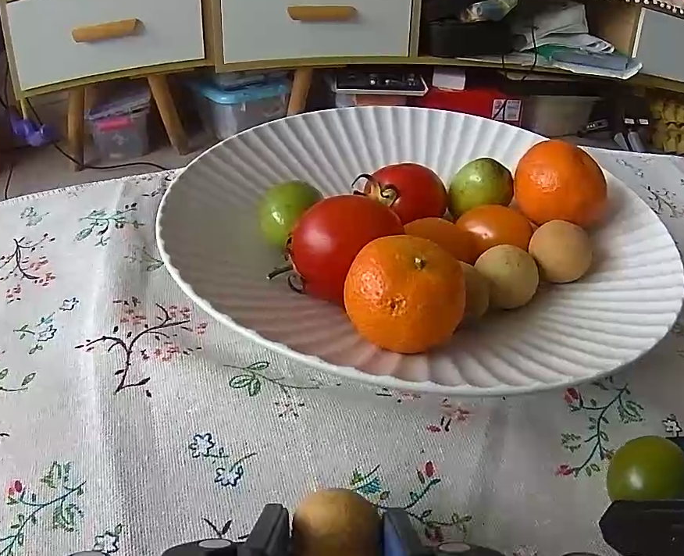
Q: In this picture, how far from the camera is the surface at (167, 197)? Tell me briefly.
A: The depth of the surface at (167, 197) is 22.3 centimetres.
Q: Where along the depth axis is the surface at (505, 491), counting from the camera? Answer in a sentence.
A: The surface at (505, 491) lies at roughly 16.6 centimetres from the camera.
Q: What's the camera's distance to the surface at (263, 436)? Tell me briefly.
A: The depth of the surface at (263, 436) is 18.0 centimetres.
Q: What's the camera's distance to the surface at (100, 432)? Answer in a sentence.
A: The camera sees the surface at (100, 432) at a depth of 18.0 centimetres.
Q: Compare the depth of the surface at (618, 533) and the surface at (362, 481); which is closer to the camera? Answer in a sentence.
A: Comparing the surface at (618, 533) and the surface at (362, 481), the smaller distance from the camera belongs to the surface at (618, 533).
